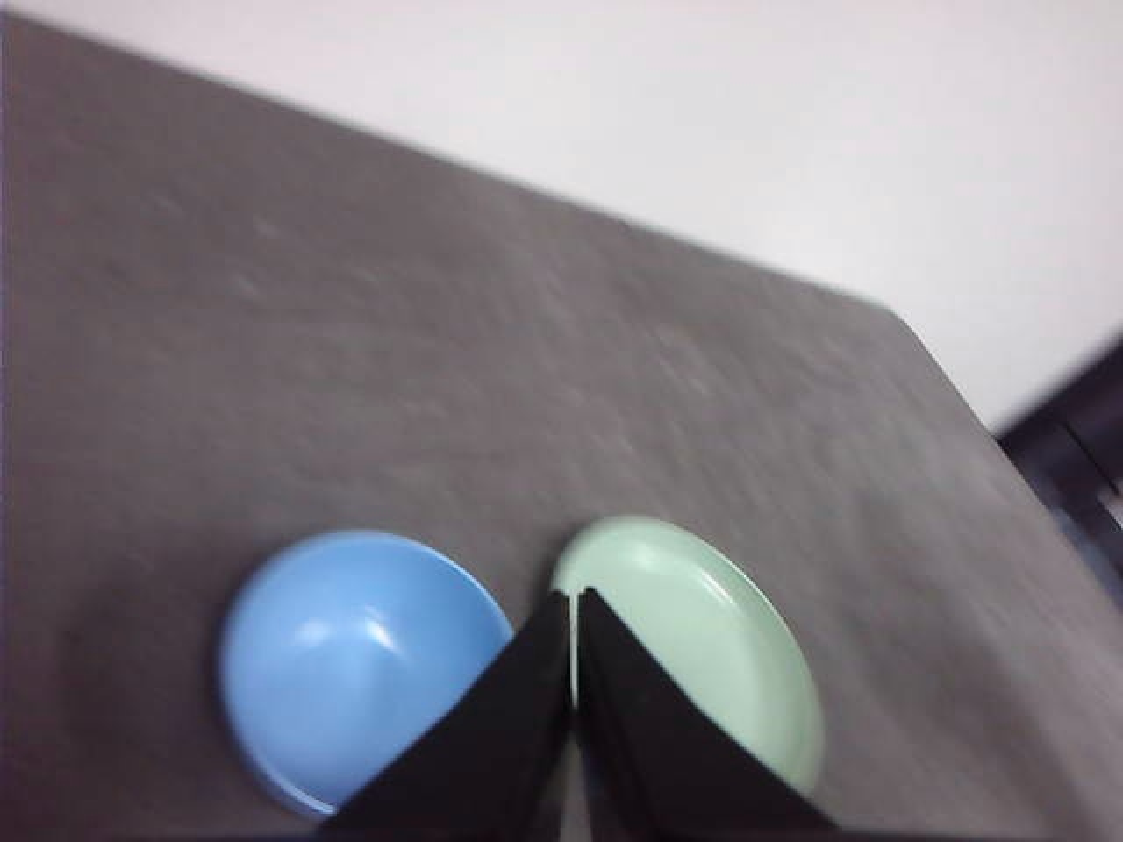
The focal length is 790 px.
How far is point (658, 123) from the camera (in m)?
0.849
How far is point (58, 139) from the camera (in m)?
0.535
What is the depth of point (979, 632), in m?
0.756
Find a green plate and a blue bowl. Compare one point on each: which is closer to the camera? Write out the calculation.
Green plate: pixel (715, 632), depth ~ 55.2 cm
Blue bowl: pixel (360, 632), depth ~ 41.1 cm
Comparison: 41.1 < 55.2
Closer to the camera: blue bowl
